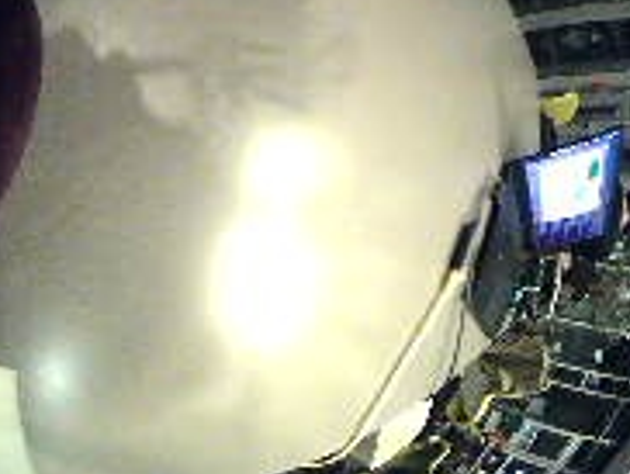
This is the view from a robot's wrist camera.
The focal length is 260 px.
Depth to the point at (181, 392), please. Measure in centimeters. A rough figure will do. 12 centimeters
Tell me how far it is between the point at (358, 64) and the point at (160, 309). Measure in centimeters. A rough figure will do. 19 centimeters
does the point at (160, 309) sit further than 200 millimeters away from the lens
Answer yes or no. no
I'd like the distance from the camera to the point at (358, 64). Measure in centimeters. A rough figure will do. 16 centimeters
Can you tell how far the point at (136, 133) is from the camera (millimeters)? 89 millimeters
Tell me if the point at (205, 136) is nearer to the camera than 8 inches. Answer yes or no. yes
